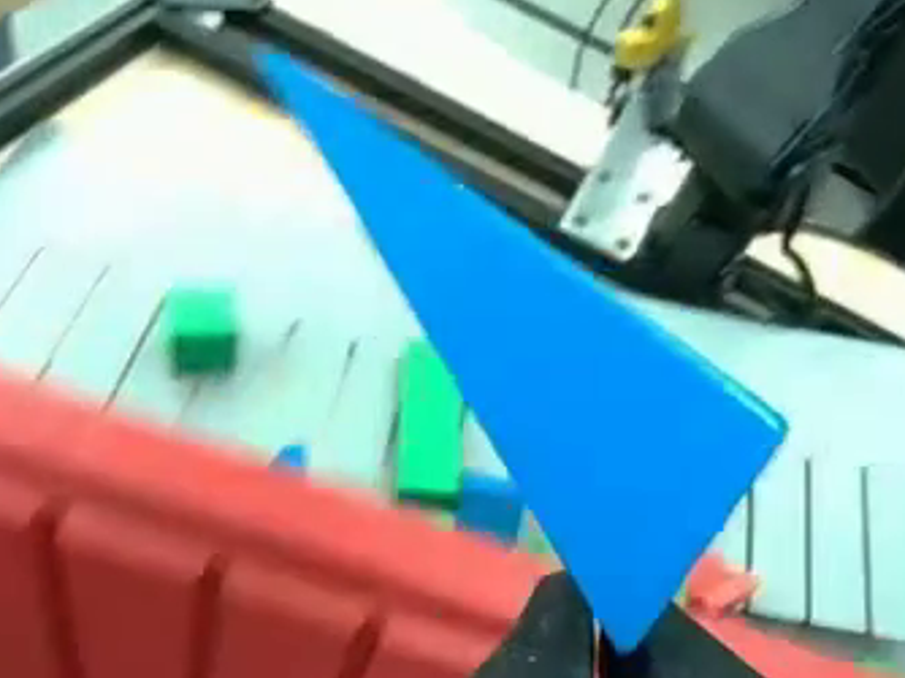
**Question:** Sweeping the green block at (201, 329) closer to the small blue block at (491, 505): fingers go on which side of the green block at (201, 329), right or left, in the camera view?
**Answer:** left

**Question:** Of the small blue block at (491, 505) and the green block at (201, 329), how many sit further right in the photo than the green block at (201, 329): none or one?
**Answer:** one

